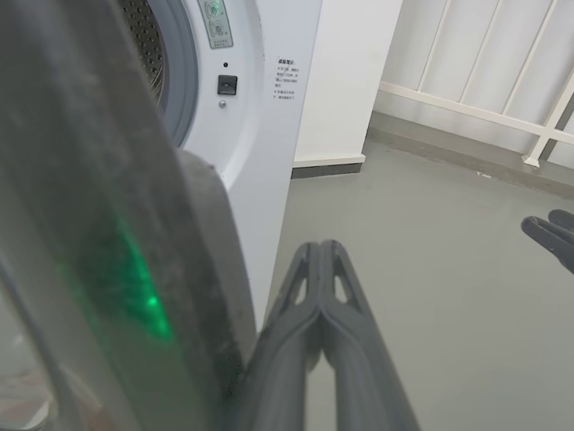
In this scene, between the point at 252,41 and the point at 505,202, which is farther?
the point at 505,202

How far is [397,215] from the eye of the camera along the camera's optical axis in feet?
4.017

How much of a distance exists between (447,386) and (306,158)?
82.9 centimetres

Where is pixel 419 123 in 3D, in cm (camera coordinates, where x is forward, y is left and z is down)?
(191.3, -67.0, -47.2)

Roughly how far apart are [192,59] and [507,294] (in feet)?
3.137

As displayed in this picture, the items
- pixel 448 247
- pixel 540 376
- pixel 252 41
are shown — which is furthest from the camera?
pixel 448 247

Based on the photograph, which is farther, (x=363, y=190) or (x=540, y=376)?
(x=363, y=190)

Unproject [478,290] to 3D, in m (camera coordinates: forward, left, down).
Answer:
(0.962, -0.505, 0.199)

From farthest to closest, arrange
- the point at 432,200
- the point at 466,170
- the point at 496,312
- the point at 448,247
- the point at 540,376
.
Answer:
the point at 466,170 → the point at 432,200 → the point at 448,247 → the point at 496,312 → the point at 540,376

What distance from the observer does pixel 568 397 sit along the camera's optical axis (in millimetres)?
712

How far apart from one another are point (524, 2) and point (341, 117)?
38.99 inches

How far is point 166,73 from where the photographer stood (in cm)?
42.8

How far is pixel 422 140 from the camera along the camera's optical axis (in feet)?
5.881

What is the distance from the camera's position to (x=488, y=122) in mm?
1793

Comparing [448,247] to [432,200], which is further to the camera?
[432,200]

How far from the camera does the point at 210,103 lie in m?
0.463

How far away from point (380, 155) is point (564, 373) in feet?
3.440

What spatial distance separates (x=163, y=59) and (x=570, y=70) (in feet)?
5.912

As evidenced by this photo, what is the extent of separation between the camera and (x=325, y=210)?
1.182 m

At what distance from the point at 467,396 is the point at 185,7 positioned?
0.768 meters

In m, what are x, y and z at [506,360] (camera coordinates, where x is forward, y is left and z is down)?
(0.778, -0.476, 0.317)

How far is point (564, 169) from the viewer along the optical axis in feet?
5.663

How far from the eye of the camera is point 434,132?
1.854 metres
